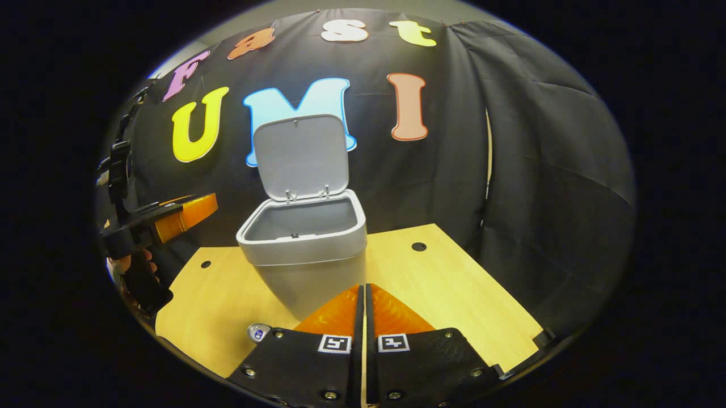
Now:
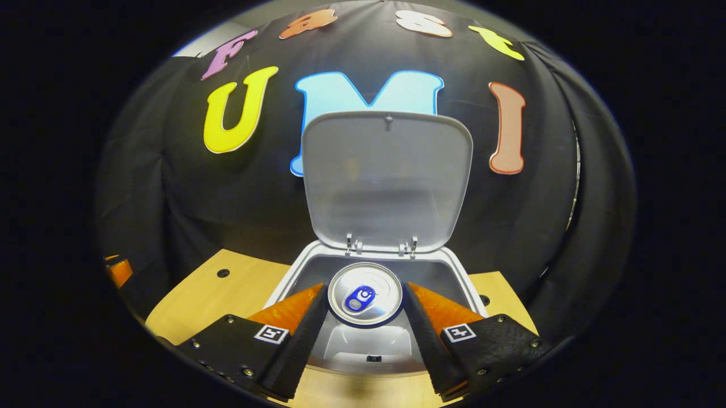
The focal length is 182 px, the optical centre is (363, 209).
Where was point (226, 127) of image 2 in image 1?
[191, 140]
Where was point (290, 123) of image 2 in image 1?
[242, 131]
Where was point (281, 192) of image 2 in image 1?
[241, 185]
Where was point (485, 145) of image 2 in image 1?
[385, 123]
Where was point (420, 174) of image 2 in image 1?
[318, 147]
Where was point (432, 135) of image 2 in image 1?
[321, 125]
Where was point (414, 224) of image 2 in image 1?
[322, 177]
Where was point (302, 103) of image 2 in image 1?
[249, 115]
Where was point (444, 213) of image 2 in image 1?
[339, 167]
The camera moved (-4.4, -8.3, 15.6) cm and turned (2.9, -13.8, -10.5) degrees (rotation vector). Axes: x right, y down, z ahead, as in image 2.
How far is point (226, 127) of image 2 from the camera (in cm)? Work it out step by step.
Same point in image 1: (191, 140)
Lens distortion: too large to triangulate
Estimated depth ≈ 35.8 cm
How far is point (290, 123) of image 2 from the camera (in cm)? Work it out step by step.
Same point in image 1: (242, 131)
Lens distortion: too large to triangulate
Estimated depth ≈ 36.2 cm
